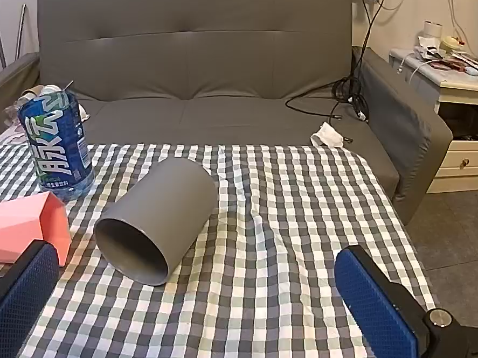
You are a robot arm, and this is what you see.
If you pull the grey cup toward the centre of the photo, on which side of it are you, right or left?

right

If a crop mistakenly cut the grey cup out of the photo, which half was kept, left or right?

right

